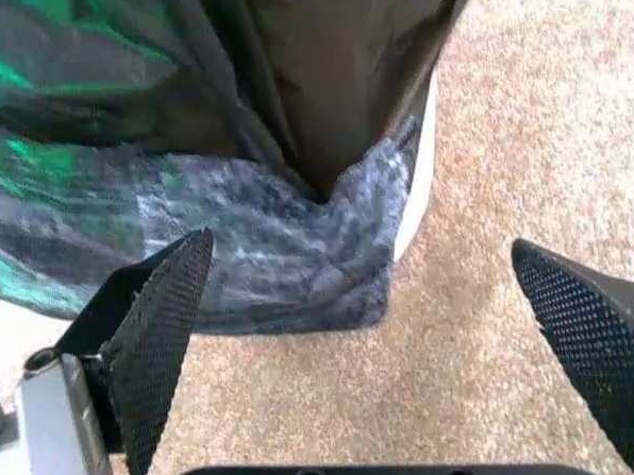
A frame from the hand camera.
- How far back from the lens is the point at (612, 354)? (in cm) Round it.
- 8 cm.
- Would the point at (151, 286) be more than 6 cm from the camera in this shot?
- Yes.
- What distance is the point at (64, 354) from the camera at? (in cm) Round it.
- 6 cm.
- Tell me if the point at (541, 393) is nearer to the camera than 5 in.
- No.
